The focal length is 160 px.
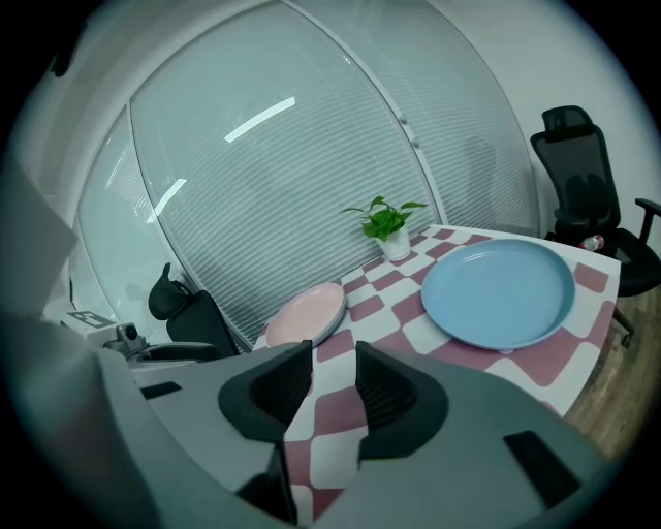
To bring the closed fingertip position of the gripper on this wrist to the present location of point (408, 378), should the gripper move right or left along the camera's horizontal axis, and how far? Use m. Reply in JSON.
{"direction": "right", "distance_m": 0.040}

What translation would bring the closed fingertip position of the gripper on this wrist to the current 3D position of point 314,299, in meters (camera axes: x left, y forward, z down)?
(0.050, 0.390, 0.062)

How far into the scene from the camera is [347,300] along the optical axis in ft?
1.446

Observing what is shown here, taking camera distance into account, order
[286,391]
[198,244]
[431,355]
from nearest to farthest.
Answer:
[286,391], [431,355], [198,244]

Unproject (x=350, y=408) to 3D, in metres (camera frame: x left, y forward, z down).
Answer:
(-0.026, 0.169, 0.201)

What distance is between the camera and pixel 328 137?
1.616 ft

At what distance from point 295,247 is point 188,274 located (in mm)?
522

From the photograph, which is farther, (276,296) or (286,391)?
(276,296)

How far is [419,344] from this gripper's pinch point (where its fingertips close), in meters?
0.188

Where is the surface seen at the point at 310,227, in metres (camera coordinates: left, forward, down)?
(0.083, 0.584, -0.137)

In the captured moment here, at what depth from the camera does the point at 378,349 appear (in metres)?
0.090

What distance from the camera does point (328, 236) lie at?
598 mm

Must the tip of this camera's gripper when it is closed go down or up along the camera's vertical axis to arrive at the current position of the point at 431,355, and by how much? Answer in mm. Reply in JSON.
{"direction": "down", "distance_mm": 77}

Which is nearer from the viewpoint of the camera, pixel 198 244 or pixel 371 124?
pixel 371 124

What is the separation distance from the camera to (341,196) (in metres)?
0.561

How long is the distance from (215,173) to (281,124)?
321 millimetres

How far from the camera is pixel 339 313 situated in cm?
34.8

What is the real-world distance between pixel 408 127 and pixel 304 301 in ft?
2.548

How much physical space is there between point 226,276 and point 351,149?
28.80 inches

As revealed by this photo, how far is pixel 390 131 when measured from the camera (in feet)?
1.621

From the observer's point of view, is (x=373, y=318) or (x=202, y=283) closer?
(x=373, y=318)

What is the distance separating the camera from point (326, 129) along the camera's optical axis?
48.1cm

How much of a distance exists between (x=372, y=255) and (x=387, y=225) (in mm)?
216

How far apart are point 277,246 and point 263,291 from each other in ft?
0.696

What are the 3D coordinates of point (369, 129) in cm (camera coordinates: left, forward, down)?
(-14.6, 48.9, -52.4)

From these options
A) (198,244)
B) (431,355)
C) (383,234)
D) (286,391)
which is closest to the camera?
(286,391)

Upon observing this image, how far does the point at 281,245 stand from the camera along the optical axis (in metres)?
0.592
